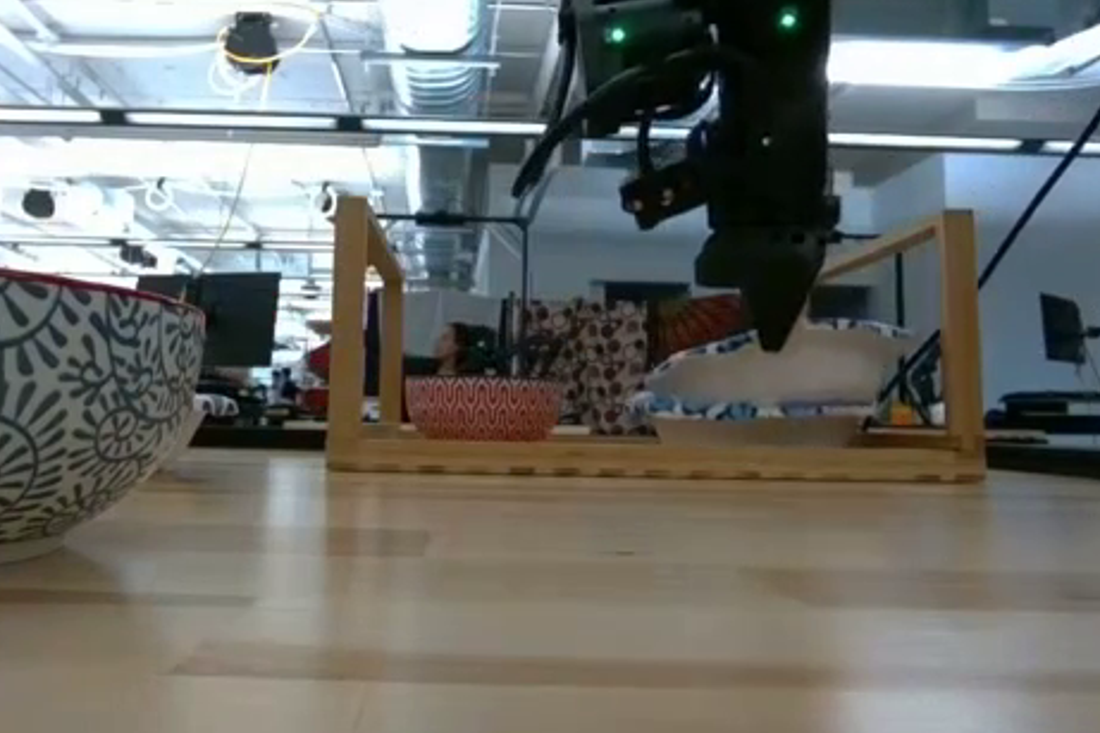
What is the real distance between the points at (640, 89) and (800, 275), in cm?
12.3
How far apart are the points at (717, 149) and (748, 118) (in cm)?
2.3
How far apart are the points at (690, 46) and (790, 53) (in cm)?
5.0
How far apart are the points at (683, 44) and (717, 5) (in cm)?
2.8
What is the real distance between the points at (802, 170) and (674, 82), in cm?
8.5
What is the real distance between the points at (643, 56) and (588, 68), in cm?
2.8
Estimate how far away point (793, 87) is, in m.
0.393
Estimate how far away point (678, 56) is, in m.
0.388
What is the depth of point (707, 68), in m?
0.401
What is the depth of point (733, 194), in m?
0.433
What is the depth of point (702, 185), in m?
0.433
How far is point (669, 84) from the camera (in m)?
0.396
